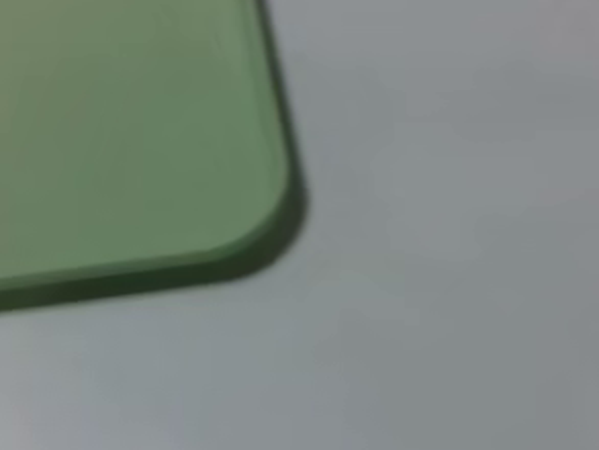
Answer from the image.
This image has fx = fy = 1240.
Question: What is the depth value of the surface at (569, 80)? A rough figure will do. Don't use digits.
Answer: Forty-four centimetres

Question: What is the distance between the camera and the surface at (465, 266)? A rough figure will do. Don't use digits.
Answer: Forty centimetres

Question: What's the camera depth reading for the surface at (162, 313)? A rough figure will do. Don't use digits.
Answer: Thirty-nine centimetres

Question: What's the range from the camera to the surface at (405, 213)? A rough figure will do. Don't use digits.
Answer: Forty-one centimetres

